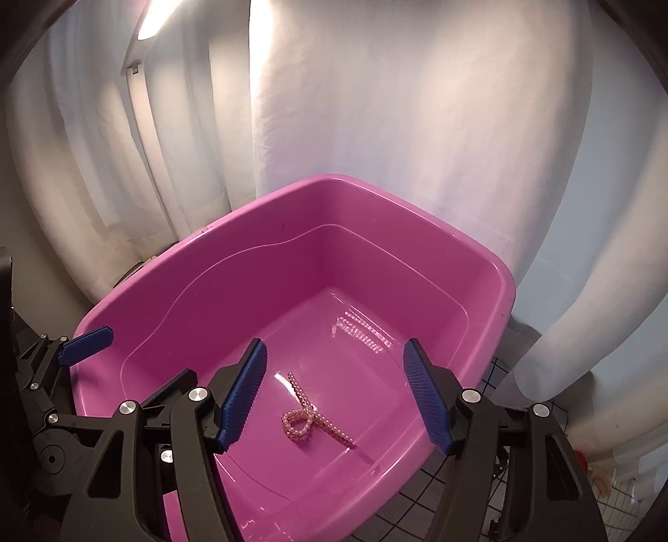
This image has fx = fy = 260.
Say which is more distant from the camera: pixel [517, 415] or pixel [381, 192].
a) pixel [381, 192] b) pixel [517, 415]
a) pixel [381, 192]
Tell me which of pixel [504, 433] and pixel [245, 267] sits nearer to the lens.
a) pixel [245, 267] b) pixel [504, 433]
b) pixel [504, 433]
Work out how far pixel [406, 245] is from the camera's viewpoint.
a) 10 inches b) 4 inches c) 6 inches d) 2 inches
a) 10 inches
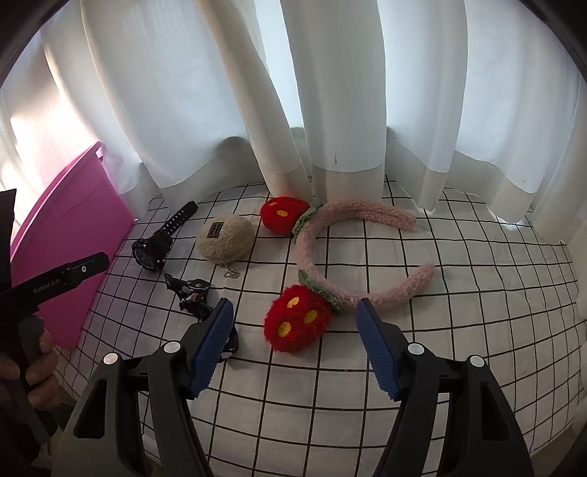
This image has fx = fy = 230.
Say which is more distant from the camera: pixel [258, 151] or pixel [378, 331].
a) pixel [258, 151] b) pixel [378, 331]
a) pixel [258, 151]
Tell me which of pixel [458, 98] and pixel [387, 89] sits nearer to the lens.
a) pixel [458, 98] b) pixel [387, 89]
a) pixel [458, 98]
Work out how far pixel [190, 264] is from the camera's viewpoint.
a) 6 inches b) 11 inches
b) 11 inches
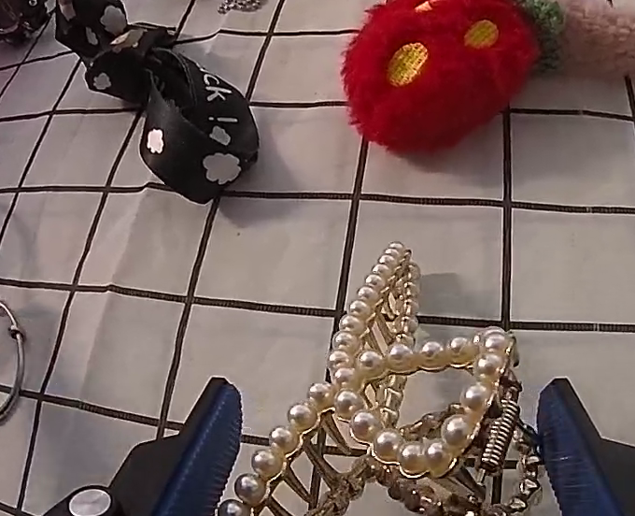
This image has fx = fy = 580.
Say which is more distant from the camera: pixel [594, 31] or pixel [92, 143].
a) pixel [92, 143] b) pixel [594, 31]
a) pixel [92, 143]
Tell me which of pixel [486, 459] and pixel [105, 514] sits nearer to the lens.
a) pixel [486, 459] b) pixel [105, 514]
b) pixel [105, 514]
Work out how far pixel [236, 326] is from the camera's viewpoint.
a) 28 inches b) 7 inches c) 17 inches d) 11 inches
b) 7 inches
